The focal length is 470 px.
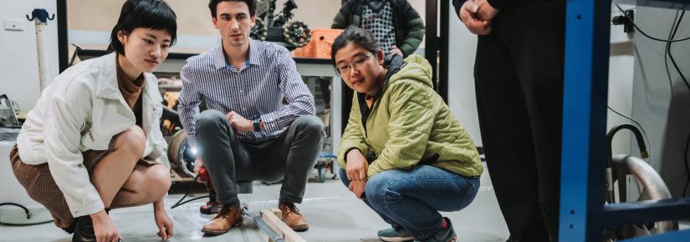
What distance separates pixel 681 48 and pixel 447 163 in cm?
113

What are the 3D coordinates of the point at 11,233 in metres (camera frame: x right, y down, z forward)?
(-1.25, 0.42, 1.78)

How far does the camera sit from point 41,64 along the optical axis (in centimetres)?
247

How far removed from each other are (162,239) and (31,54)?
1.75 m

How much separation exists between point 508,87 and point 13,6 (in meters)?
2.73

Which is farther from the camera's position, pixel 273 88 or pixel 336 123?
pixel 336 123

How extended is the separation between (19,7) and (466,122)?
2.87 metres

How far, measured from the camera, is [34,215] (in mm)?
1924

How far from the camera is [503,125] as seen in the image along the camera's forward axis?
1064 mm

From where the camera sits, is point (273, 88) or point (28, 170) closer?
point (28, 170)

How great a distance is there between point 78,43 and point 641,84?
3.04m

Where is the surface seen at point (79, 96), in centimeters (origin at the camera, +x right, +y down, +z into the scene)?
(-71, -7, 127)

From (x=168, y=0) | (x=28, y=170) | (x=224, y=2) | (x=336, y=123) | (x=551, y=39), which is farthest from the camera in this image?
(x=168, y=0)

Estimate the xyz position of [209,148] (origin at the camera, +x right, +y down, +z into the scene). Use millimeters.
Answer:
(-477, 96, 1671)

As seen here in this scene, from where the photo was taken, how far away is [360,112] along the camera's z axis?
1.56 meters

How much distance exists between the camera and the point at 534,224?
103 cm

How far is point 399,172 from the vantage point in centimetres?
131

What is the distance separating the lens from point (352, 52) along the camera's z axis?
1366 mm

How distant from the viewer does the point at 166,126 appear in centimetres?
344

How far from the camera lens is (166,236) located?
1.58 m

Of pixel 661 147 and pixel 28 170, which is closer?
pixel 28 170

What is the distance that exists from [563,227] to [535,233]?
0.30m

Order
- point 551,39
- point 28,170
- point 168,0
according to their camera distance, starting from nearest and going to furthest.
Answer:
point 551,39, point 28,170, point 168,0
